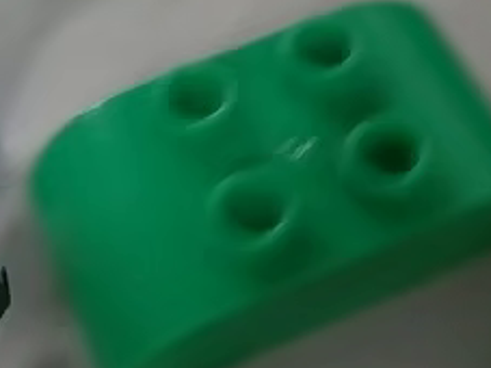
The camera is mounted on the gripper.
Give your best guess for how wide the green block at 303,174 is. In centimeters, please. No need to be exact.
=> I'd estimate 3 centimeters.
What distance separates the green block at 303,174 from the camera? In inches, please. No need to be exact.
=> Depth: 4 inches.
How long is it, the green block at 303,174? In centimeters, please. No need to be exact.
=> Approximately 5 centimeters.
